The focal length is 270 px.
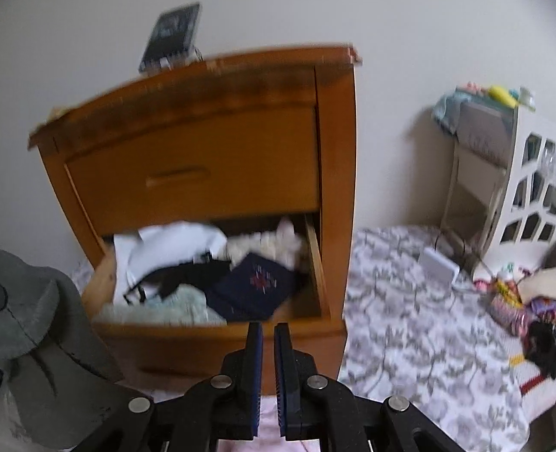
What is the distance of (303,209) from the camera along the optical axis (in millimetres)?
368

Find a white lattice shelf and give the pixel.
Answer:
(526,189)

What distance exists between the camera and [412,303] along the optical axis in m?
0.524

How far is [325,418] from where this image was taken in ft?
0.193

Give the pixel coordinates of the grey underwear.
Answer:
[32,344]

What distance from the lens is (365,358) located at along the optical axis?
0.433 meters

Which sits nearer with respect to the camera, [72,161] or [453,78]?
[72,161]

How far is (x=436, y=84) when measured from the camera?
564 mm

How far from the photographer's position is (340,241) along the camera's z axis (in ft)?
1.271

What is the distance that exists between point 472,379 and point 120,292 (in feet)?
2.203

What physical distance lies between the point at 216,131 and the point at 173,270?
0.193 meters

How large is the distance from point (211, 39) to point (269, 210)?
19.92 inches

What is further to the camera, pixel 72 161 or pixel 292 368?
pixel 72 161

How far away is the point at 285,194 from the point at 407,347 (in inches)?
14.89

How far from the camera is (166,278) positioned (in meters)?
0.333

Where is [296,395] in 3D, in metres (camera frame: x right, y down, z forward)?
(0.006, 0.052, 0.069)

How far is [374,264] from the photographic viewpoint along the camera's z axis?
0.643 metres

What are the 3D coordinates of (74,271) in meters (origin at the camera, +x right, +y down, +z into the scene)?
(-0.744, 0.141, 0.746)

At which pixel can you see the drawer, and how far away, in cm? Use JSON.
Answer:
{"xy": [217, 336], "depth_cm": 21.2}

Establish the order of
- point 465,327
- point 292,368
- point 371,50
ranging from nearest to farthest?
1. point 292,368
2. point 465,327
3. point 371,50
